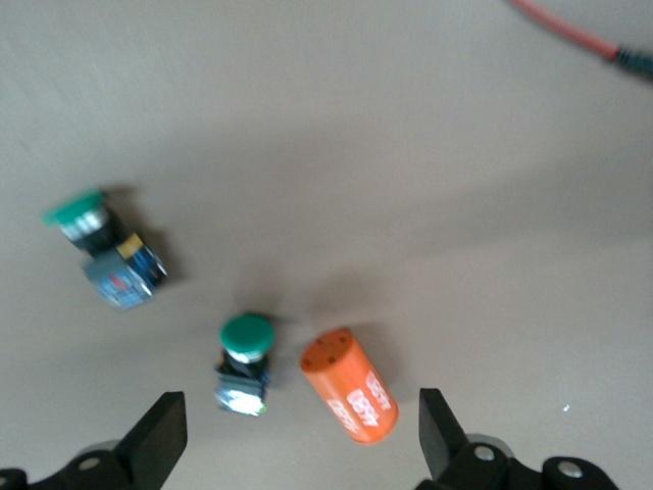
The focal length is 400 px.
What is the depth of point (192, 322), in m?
0.315
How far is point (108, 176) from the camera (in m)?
0.264
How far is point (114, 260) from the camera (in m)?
0.259
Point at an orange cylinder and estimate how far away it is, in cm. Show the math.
Pixel: (334, 362)
Endpoints: (318, 338), (384, 437)
Size in the image = √((384 − 318)² + (437 − 338)²) = 119 px
Actual size ≈ 9.0 cm
Depth = focal length × actual size / size in the image = 400 × 9.0 / 119 = 30.3 cm
